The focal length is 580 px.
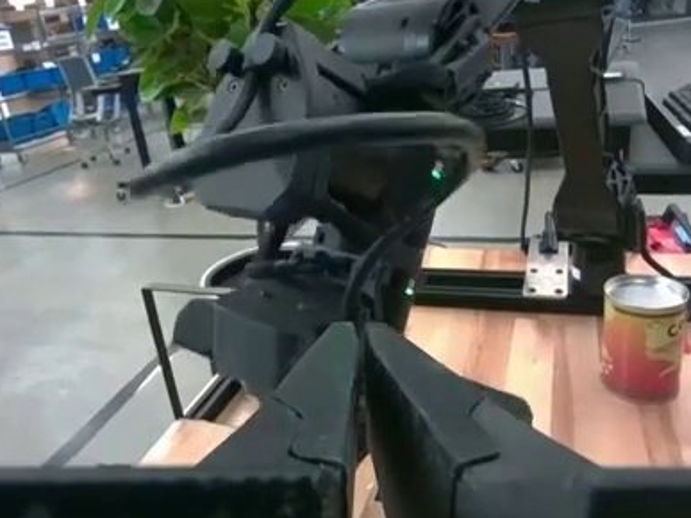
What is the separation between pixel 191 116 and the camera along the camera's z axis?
1.744 ft

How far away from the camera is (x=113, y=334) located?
103.12 inches

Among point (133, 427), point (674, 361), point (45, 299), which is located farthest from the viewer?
point (45, 299)

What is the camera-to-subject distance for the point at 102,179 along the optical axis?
525.2 cm

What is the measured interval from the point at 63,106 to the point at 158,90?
19.830 ft

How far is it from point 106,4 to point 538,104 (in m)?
0.842

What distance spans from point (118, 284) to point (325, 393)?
3.291 metres

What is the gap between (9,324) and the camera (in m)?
2.832

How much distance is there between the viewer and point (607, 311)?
0.549 meters

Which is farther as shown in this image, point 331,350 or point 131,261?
point 131,261

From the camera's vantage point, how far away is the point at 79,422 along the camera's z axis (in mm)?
2056

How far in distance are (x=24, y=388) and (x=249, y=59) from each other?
8.234 ft

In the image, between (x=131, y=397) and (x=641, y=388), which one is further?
(x=131, y=397)

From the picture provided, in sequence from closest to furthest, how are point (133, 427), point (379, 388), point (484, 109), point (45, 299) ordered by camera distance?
1. point (379, 388)
2. point (484, 109)
3. point (133, 427)
4. point (45, 299)

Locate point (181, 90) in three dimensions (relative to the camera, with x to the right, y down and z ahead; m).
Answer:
(-0.142, -0.145, 0.486)

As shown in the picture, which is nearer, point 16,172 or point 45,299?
point 45,299

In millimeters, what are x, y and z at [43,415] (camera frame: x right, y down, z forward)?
(-1143, 592, 2115)

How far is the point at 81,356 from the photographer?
2482 mm

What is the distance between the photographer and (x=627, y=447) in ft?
1.635

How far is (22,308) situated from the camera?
2.993 m

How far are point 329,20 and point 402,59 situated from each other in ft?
0.624

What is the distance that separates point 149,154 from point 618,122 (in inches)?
186.31

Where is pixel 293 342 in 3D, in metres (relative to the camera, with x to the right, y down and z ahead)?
(-0.020, 0.031, 0.218)
